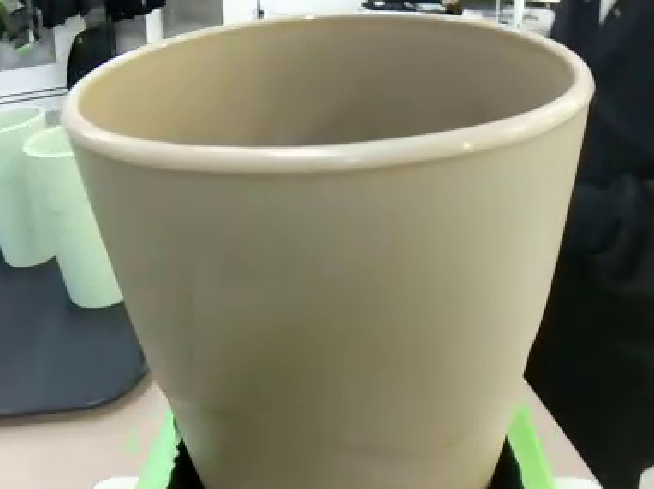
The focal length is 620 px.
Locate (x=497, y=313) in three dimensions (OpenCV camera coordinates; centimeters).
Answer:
(2.2, 0.9, 7.9)

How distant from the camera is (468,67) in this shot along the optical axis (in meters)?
0.11

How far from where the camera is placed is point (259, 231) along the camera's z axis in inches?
2.57

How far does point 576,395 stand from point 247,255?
2.243ft

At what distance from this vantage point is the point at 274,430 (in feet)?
0.28

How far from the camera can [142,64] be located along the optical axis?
105 mm

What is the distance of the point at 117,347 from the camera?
0.50 m

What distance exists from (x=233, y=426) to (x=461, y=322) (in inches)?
1.50

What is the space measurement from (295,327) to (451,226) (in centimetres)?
2.2

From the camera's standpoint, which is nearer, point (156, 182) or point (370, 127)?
point (156, 182)

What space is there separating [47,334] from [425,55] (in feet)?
1.64

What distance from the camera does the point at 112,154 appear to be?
2.64 inches

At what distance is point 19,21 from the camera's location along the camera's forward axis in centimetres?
77.8

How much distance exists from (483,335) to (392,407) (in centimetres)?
1.6

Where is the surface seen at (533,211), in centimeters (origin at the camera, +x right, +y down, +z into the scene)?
(2.5, -0.4, 7.2)

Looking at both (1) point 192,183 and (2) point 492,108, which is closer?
(1) point 192,183

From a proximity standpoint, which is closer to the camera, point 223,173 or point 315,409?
point 223,173

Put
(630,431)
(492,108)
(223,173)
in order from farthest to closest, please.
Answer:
(630,431), (492,108), (223,173)

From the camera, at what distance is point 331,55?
125 mm

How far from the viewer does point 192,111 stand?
117mm

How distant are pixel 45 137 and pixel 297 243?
0.53 metres

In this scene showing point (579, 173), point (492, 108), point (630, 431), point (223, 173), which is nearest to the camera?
point (223, 173)

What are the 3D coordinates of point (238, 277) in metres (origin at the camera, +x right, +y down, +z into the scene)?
(-0.010, 0.004, 0.070)
